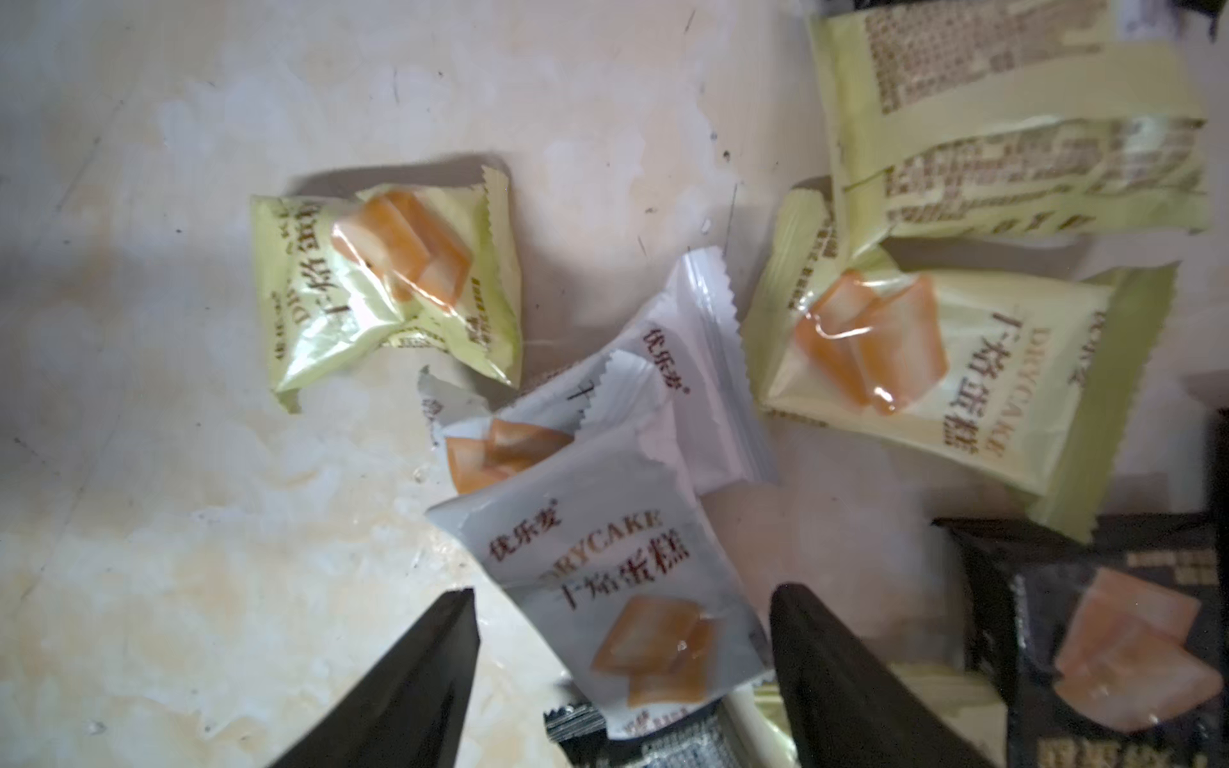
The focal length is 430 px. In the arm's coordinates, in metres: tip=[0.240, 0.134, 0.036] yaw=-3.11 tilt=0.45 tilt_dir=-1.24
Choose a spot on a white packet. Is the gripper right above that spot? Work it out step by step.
White packet: at (599, 551)
Where the gripper would land: (620, 623)
Offset right in the image ≈ -0.003 m
Offset up in the image ≈ 0.016 m
Image right, in the arm's axes = (cos(yaw), sin(yaw)) = (cos(-3.11), sin(-3.11)) = (-1.000, -0.032)
Image up, in the arm's axes = (-sin(yaw), cos(yaw)) = (0.032, -1.000)
Move = offset right × image right + offset up × image up = -0.003 × (-1.000, -0.032) + 0.016 × (0.032, -1.000) = (0.004, -0.016) m
New position = tip + move = (0.240, 0.134) + (0.004, -0.016) = (0.244, 0.118) m
Distance to move = √(0.004² + (-0.016)²) = 0.016 m
Lined up (within 0.02 m)? 0.016 < 0.02, so yes
